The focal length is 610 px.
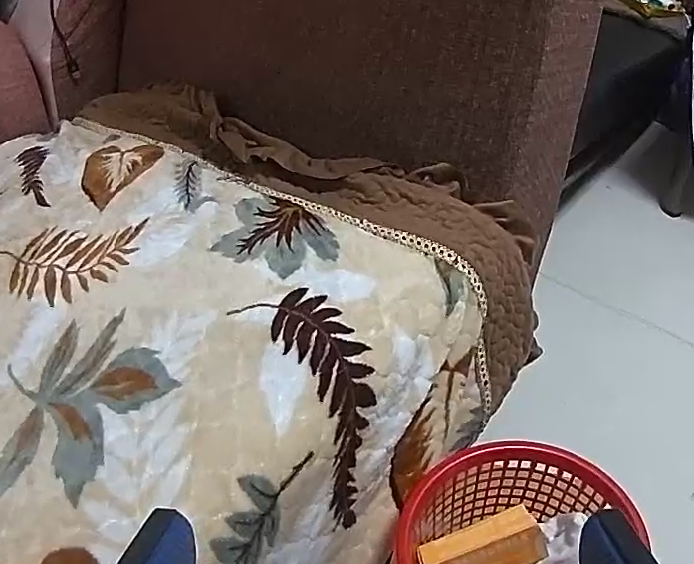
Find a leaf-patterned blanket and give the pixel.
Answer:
(45, 370)

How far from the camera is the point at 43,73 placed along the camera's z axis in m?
0.87

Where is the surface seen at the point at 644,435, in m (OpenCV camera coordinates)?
(0.506, 0.253, 0.931)

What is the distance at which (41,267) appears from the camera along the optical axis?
0.54 m

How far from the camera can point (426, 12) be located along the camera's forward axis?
1.986 feet

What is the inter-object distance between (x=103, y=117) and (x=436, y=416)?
67.7 cm

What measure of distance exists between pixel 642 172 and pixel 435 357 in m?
1.67

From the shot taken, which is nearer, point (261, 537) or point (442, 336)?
point (261, 537)

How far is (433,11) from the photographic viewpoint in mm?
600

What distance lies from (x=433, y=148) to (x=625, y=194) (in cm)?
128.1

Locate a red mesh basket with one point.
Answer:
(493, 459)

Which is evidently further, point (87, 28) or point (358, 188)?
point (87, 28)

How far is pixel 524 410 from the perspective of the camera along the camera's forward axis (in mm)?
978

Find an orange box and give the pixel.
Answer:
(483,549)

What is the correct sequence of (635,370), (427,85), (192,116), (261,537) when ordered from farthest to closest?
1. (635,370)
2. (192,116)
3. (427,85)
4. (261,537)

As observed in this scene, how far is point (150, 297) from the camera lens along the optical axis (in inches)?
19.71

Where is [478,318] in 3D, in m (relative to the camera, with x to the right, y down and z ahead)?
(0.119, 0.032, 0.549)

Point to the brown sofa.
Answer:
(373,21)

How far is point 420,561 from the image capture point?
48.5 centimetres

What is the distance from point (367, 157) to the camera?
2.181 feet

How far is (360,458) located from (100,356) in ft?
0.71
